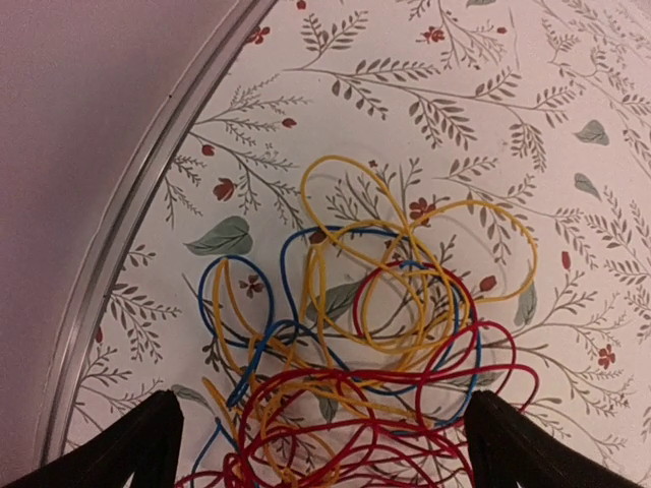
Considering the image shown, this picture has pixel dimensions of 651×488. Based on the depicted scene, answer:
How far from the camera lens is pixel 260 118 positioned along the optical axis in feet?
0.566

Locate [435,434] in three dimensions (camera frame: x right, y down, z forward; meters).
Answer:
(0.054, 0.093, 0.141)

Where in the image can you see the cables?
(376, 346)

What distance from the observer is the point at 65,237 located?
175 millimetres

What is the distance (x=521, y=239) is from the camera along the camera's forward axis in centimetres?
15.6

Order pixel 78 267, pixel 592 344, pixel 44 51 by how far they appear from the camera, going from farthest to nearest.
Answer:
pixel 78 267 → pixel 592 344 → pixel 44 51

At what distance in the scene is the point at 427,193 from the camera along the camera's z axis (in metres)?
0.162

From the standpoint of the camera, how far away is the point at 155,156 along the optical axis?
182 mm

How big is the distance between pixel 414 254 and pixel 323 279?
4.3 centimetres

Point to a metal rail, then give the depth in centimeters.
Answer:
(133, 183), 18.3 centimeters

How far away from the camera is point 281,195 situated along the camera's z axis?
6.48 inches

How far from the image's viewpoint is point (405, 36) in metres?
0.179

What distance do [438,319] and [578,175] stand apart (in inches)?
4.69

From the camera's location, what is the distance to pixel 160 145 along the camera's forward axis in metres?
0.183

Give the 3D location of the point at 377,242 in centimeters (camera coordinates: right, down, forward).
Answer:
(2.6, 0.2, 15.9)

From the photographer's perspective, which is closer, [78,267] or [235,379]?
[235,379]

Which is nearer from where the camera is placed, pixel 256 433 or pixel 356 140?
pixel 256 433

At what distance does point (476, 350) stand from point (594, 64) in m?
0.217

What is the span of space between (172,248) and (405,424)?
0.464 ft
